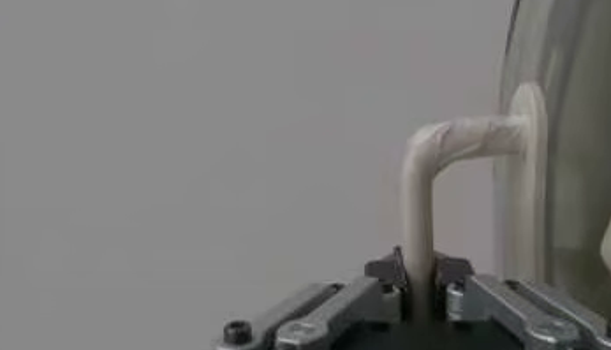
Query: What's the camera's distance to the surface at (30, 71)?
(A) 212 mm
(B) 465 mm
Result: B
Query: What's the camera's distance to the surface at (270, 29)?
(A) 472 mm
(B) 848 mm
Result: A
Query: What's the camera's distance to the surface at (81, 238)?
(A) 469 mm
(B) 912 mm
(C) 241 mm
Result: A
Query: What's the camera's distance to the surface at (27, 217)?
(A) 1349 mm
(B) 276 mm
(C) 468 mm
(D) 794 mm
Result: C
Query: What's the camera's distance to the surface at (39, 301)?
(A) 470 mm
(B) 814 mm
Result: A
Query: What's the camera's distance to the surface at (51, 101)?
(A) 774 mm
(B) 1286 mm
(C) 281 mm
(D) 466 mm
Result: D
